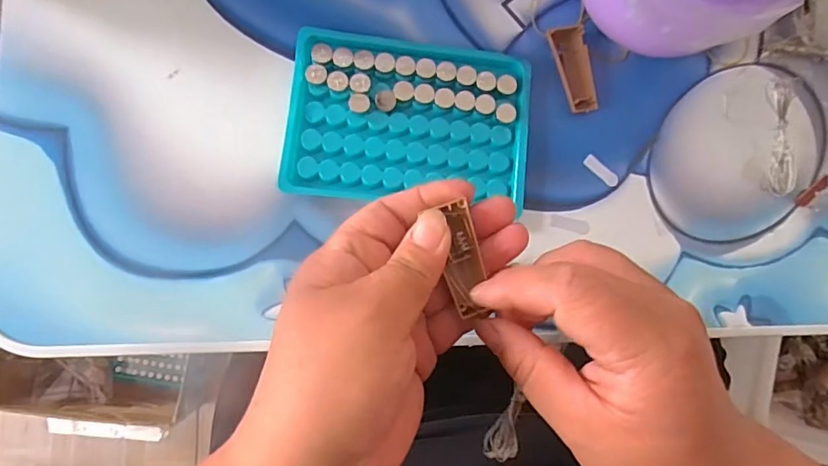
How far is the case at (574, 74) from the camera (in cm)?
29.8
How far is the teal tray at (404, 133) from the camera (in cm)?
28.6
